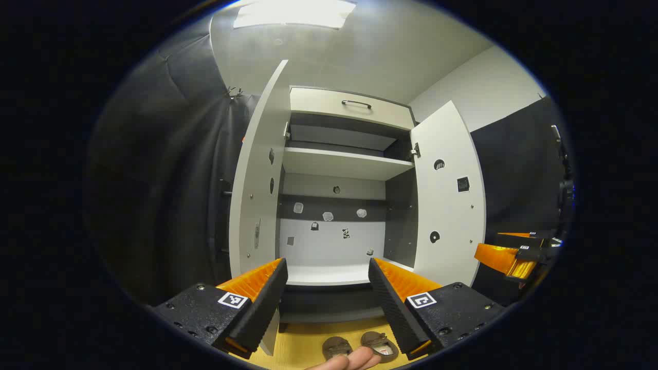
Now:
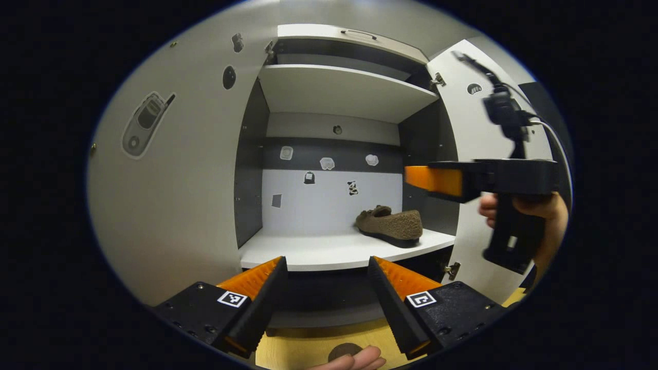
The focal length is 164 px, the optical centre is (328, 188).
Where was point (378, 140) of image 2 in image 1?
[367, 197]
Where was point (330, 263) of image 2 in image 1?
[326, 283]
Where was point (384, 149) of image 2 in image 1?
[372, 203]
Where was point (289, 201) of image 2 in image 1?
[300, 241]
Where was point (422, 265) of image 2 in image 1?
hidden
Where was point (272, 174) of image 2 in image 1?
[287, 223]
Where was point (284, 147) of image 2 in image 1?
[297, 203]
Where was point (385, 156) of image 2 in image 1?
[372, 210]
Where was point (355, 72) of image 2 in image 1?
[350, 156]
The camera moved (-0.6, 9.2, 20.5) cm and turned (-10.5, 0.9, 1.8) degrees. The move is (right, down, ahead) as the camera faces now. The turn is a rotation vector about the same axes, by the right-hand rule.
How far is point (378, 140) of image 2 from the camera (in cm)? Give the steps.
Match in image 1: (367, 197)
Lens distortion: too large to triangulate
Estimated depth ≈ 53.2 cm
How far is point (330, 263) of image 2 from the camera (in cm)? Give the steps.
Match in image 1: (326, 283)
Lens distortion: too large to triangulate
Estimated depth ≈ 24.0 cm
